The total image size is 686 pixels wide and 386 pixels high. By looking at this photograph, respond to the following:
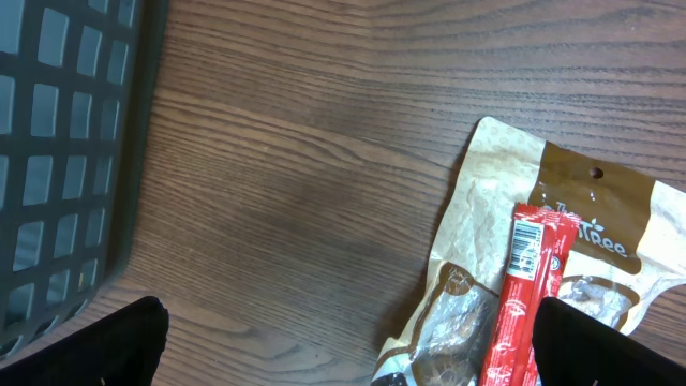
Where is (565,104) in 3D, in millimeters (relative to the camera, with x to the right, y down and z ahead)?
(143, -58, 223)

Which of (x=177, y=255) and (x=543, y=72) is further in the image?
(x=177, y=255)

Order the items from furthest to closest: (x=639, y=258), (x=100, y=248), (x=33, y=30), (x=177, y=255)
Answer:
(x=177, y=255) > (x=100, y=248) > (x=639, y=258) > (x=33, y=30)

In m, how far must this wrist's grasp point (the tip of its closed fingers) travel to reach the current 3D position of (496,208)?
0.15

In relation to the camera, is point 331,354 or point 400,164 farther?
point 331,354

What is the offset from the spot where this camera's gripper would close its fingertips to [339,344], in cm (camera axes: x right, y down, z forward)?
(-0.3, 8.1, 17.1)

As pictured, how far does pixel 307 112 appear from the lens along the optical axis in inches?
10.00

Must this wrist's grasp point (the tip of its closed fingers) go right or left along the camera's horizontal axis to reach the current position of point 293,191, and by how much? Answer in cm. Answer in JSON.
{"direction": "left", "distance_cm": 3.7}

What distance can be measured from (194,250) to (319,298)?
0.359 feet

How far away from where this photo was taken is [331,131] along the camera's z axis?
0.828ft

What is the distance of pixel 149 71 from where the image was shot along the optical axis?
0.860ft

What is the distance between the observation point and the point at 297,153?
0.26 meters

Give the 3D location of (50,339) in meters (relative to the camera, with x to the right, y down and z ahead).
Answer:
(-0.271, 0.134, 0.318)

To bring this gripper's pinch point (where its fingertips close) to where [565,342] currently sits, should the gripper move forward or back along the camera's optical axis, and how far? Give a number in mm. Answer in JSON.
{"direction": "back", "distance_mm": 21}

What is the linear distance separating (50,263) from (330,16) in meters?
0.24

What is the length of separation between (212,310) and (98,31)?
210mm

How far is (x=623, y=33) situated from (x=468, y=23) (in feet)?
0.30

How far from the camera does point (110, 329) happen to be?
76 millimetres

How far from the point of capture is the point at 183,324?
29.0 centimetres

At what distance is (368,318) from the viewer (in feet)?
0.85

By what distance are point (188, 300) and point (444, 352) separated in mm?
205

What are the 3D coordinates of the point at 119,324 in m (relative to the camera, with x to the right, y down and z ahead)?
(-0.051, 0.030, 0.079)

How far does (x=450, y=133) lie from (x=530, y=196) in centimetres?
6.5

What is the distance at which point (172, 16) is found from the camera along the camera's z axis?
0.27 m

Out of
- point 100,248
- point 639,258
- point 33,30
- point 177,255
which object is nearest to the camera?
point 33,30

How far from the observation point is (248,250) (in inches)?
10.75

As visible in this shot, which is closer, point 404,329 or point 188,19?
point 404,329
